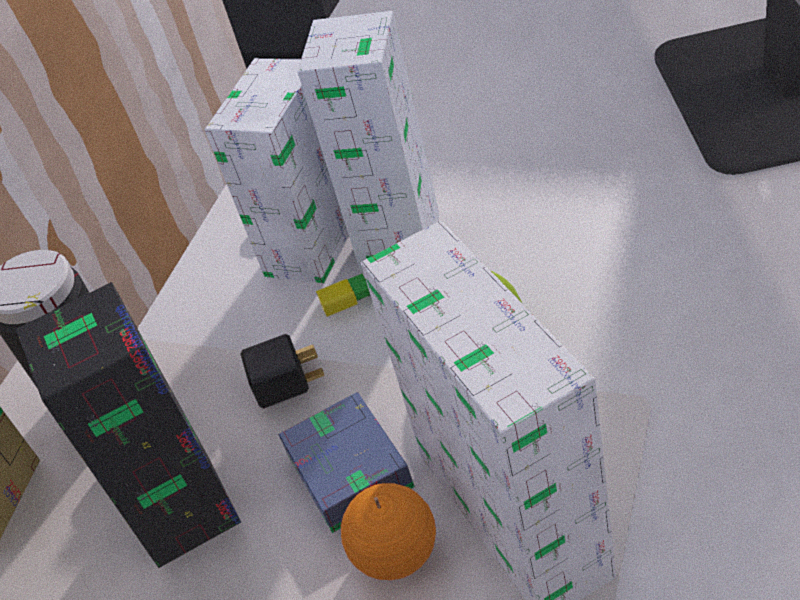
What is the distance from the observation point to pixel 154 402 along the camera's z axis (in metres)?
0.679

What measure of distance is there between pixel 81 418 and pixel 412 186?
344mm

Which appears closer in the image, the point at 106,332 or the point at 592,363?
the point at 106,332

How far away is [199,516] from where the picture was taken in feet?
2.499

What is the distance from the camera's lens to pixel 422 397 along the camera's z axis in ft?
2.238

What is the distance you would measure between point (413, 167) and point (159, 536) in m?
0.357

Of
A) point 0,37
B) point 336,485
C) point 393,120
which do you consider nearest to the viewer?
point 336,485

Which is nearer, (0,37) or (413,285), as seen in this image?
(413,285)

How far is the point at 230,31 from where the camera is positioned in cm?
174.2

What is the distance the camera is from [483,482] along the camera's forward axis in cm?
63.9

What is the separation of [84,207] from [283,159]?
0.658 m

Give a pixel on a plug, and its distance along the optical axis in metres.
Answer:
[278, 370], 0.839 metres

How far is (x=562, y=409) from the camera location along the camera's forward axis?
555mm

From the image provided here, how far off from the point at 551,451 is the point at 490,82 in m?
0.630

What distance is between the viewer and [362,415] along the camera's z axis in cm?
79.9

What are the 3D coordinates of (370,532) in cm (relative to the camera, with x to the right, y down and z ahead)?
(-1.9, 15.2, 69.3)

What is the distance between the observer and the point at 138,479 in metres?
0.712

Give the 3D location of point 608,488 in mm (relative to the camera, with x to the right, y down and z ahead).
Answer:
(147, 133, 746)
